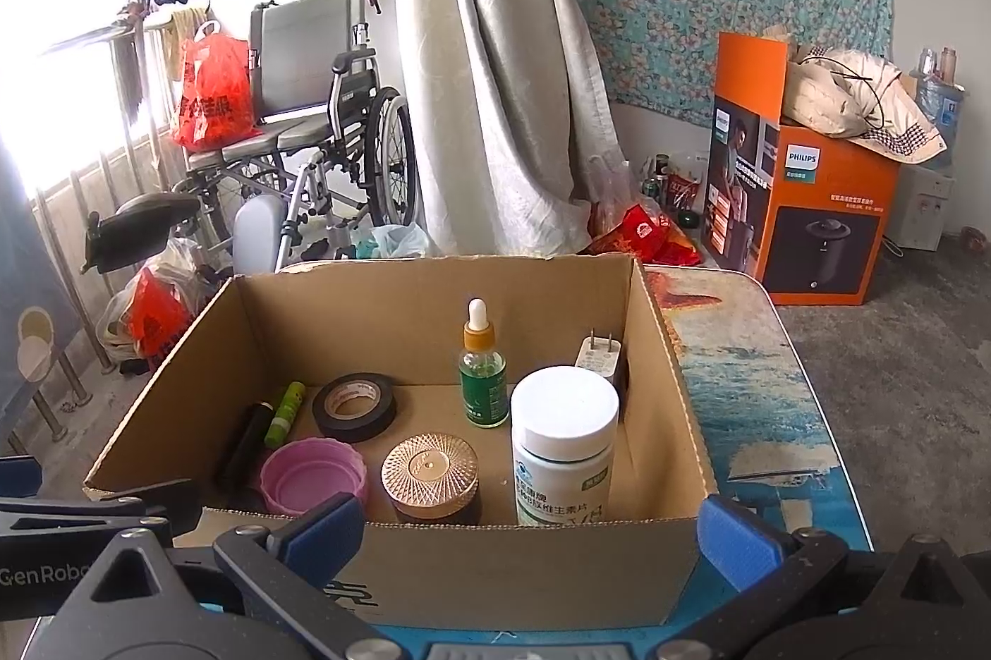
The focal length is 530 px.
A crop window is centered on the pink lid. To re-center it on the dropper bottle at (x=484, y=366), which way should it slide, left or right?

Right.

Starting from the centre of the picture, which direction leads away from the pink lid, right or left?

Right.

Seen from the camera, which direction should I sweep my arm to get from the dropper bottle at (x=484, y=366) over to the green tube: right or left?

Left.

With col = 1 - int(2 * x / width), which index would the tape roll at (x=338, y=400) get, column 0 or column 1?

Column 1.

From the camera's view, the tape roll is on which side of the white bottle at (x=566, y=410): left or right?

Left.

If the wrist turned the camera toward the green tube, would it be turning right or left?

Left.

